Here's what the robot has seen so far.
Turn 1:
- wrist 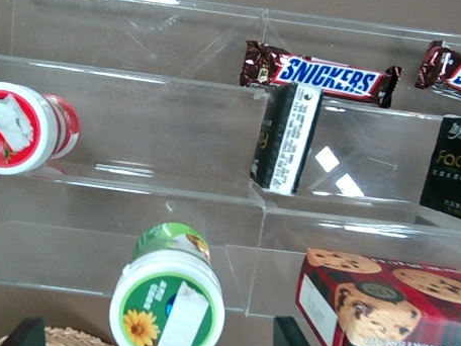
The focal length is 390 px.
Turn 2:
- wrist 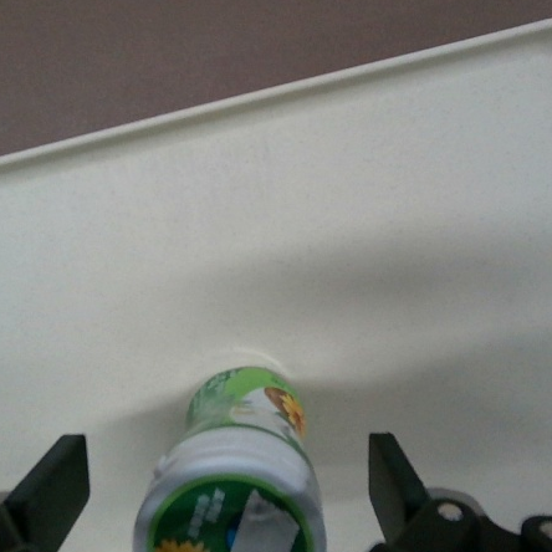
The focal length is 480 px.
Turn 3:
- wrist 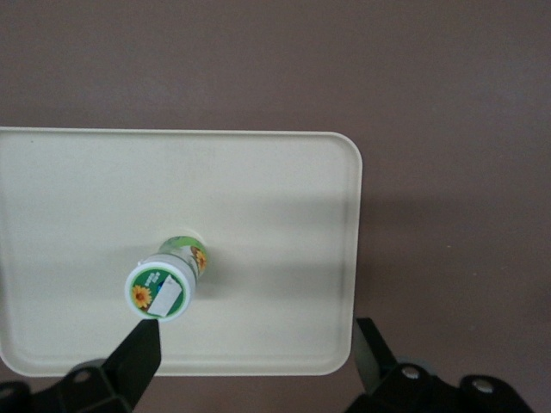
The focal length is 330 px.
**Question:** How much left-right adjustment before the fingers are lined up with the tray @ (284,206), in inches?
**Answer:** right: 0.5

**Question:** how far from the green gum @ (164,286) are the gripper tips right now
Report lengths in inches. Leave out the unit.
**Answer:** 5.6

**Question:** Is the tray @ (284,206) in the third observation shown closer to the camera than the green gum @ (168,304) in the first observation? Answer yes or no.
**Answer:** No.

